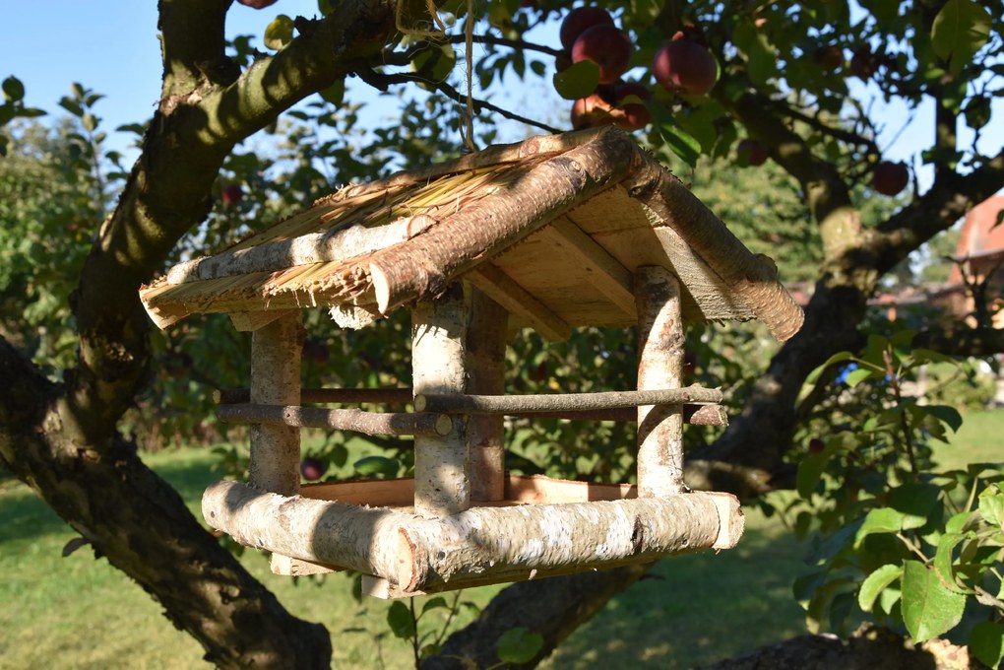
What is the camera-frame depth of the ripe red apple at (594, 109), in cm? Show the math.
Edges: (570, 109), (611, 109)
True size across the line of sight ≈ 9.2 cm
Size in the image = 611 - 570 = 41 px
Focal length ≈ 980 px
Distance from the camera = focal length × true size / size in the image = 980 × 9.2 / 41 = 219.9 cm
